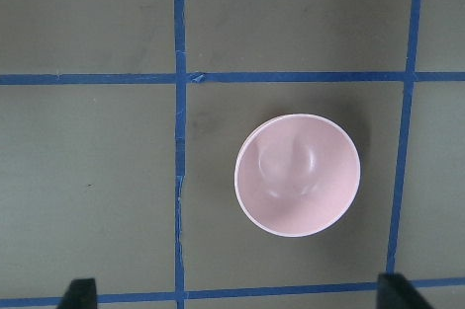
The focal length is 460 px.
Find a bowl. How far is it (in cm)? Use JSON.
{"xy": [298, 175], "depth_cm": 47.4}
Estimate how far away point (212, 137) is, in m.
0.464
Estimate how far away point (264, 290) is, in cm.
50.5
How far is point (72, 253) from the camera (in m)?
0.475
